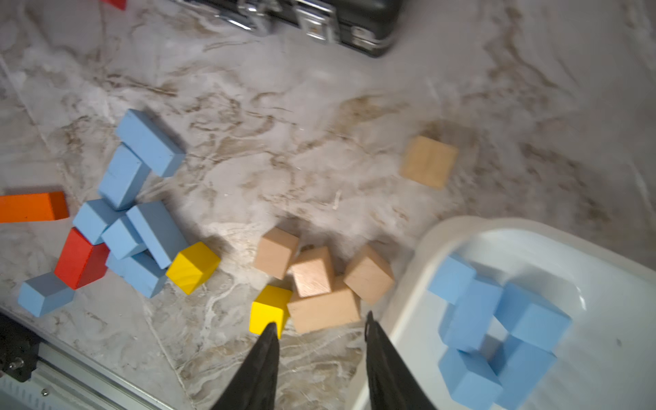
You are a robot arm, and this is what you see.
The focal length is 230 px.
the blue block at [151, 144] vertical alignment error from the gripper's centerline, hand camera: 3.8 cm up
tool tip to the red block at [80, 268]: 28.6 cm
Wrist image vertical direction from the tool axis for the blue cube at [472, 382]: Down
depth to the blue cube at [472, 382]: 18.3 cm
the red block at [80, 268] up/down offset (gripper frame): 7.2 cm down
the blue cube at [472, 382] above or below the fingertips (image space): Below
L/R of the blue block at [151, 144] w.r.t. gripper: Left
